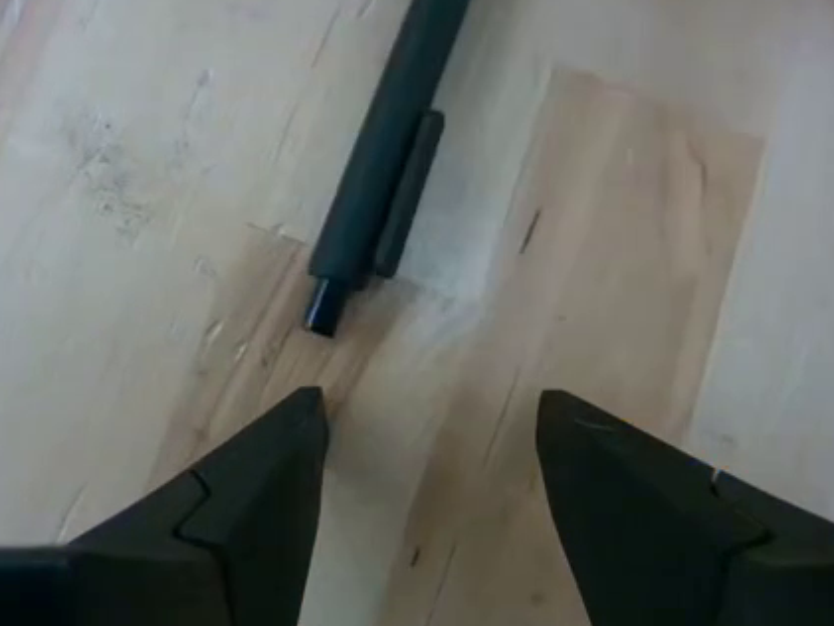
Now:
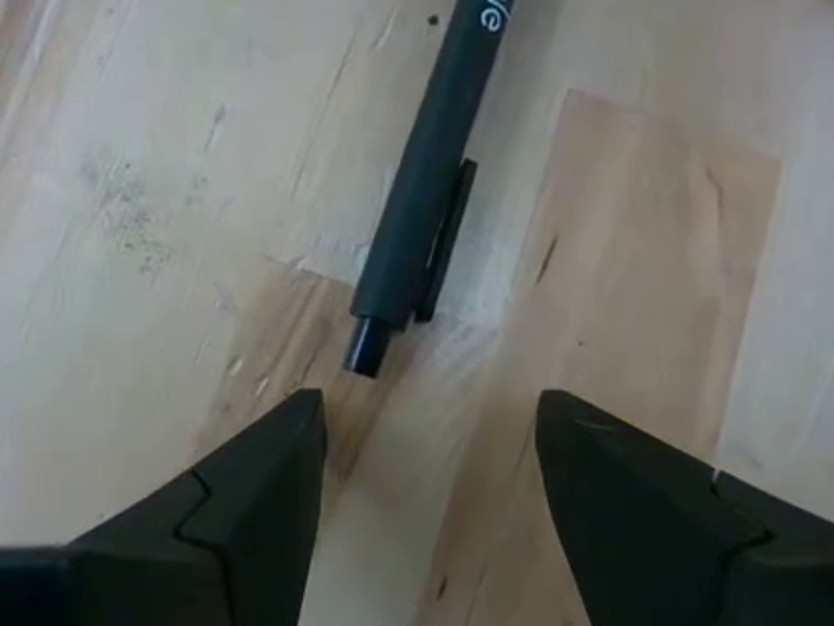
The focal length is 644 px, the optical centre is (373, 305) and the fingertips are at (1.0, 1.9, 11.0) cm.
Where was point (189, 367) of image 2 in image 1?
[166, 331]
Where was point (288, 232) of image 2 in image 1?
[269, 198]
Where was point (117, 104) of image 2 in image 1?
[98, 63]
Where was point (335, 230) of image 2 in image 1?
[315, 197]
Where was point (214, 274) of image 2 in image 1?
[194, 238]
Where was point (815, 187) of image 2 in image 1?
[796, 169]
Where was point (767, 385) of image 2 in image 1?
[742, 364]
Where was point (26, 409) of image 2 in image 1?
[0, 371]
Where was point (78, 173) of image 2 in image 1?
[56, 133]
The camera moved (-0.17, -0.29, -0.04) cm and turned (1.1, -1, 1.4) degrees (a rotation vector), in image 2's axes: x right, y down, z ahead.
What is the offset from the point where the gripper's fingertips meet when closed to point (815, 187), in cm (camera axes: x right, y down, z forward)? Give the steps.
Same point in image 1: (796, 169)
Lens distortion: small
Without the rotation = (796, 169) rotated by (-1.1, 1, -1.4) degrees = (807, 170)
Parallax in y = 170 − 187 = -17 px
Pixels from centre = 170 − 305 = -135 px
Depth = (focal length × move down − pixels from centre × move ahead) ÷ parallax = (644 × (-0.29) − (-135) × (-0.04)) ÷ (-17) = (-186.76 − 5.4) ÷ (-17) = -192.16 ÷ (-17) = 11.3 cm
Right of the camera = (x − centre x) × depth ÷ focal length = (815 − 373) × 11.3 ÷ 644 = 7.8 cm
Down from the camera = (y − centre y) × depth ÷ focal length = (187 − 305) × 11.3 ÷ 644 = -2.1 cm
Offset = (right, down, depth) − fingertips = (7.8, -2.1, 11.3) − (1.0, 1.9, 11.0) = (6.8, -4.0, 0.3) cm
Between the fingers? no
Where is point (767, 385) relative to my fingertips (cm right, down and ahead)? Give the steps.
Same point in image 1: (742, 364)
Lens distortion: small
Without the rotation = (742, 364) rotated by (-1.1, 1, -1.4) degrees = (759, 368)
Parallax in y = 368 − 385 = -17 px
Pixels from centre = 368 − 305 = 63 px
Depth = (focal length × move down − pixels from centre × move ahead) ÷ parallax = (644 × (-0.29) − 63 × (-0.04)) ÷ (-17) = (-186.76 − (-2.52)) ÷ (-17) = -184.24 ÷ (-17) = 10.8 cm
Right of the camera = (x − centre x) × depth ÷ focal length = (767 − 373) × 10.8 ÷ 644 = 6.6 cm
Down from the camera = (y − centre y) × depth ÷ focal length = (385 − 305) × 10.8 ÷ 644 = 1.3 cm
Offset = (right, down, depth) − fingertips = (6.6, 1.3, 10.8) − (1.0, 1.9, 11.0) = (5.6, -0.6, -0.2) cm
Between the fingers? no
